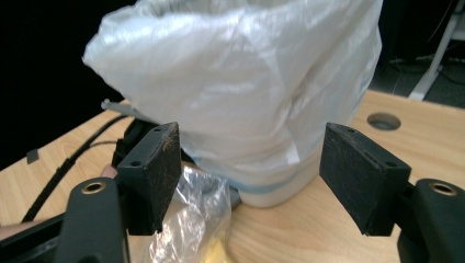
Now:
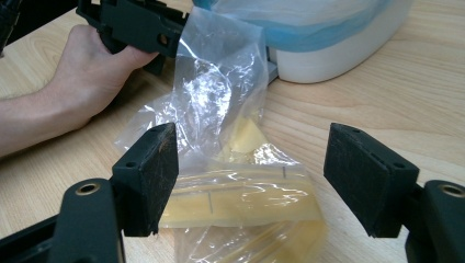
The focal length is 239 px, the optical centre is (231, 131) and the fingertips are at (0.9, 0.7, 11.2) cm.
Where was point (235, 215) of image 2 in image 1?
out of view
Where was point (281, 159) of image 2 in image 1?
out of view
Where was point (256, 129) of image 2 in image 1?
[221, 248]
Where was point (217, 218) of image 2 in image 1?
out of view
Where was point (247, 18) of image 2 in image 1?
[217, 173]
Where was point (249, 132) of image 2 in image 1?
[217, 249]
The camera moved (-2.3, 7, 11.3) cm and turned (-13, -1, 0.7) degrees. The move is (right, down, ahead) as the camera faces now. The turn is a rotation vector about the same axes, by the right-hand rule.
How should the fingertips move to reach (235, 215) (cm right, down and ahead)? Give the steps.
Same point in image 1: out of view, so can't triangulate
Depth ≈ 14.5 cm
Right of the camera = (x − centre x) × depth ÷ focal length = (235 − 231) × 14.5 ÷ 239 = 0.2 cm
Down from the camera = (y − centre y) × depth ÷ focal length = (215 − 131) × 14.5 ÷ 239 = 5.1 cm
From the fingertips = (right, down, depth) − fingertips = (0.2, 5.1, 14.5) − (0.9, 0.7, 11.2) = (-0.7, 4.4, 3.3) cm
Between the fingers? no
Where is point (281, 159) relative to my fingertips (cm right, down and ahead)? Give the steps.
Same point in image 1: out of view, so can't triangulate
Depth ≈ 16.5 cm
Right of the camera = (x − centre x) × depth ÷ focal length = (281 − 231) × 16.5 ÷ 239 = 3.5 cm
Down from the camera = (y − centre y) × depth ÷ focal length = (159 − 131) × 16.5 ÷ 239 = 1.9 cm
From the fingertips = (right, down, depth) − fingertips = (3.5, 1.9, 16.5) − (0.9, 0.7, 11.2) = (2.6, 1.2, 5.3) cm
Between the fingers? no
